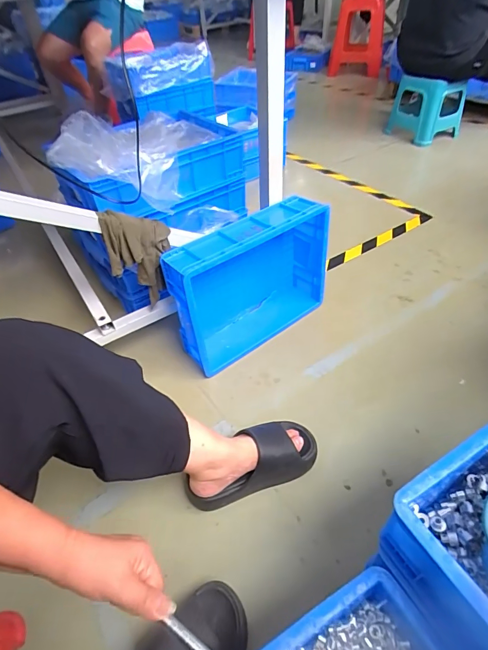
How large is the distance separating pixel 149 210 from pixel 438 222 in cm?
105.8

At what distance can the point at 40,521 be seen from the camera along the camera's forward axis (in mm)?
358

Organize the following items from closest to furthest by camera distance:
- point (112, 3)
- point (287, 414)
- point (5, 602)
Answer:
point (5, 602), point (287, 414), point (112, 3)

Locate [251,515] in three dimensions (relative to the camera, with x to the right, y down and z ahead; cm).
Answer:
(1.5, 34.9, 68.8)

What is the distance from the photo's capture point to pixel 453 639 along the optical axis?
38.3 centimetres

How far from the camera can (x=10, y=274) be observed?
147.9cm

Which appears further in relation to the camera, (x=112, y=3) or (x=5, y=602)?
(x=112, y=3)

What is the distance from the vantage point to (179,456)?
574 mm

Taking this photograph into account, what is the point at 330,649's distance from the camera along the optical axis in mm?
406

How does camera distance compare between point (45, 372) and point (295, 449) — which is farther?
point (295, 449)

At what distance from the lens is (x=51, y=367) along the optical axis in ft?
1.411

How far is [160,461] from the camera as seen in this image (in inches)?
21.57

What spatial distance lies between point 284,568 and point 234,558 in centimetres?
8.6

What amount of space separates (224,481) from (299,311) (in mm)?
541

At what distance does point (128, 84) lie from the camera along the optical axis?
1675 millimetres

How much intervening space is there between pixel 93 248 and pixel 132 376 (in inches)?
22.53

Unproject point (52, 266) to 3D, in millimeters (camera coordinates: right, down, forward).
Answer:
(-725, -221, 1424)

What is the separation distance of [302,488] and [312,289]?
0.532m

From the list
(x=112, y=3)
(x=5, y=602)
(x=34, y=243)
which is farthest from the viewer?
(x=112, y=3)

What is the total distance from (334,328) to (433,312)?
0.275m

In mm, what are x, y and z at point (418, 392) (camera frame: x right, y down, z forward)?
(398, 152, 854)

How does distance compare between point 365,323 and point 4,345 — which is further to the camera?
point 365,323

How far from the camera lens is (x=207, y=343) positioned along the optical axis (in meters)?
0.968
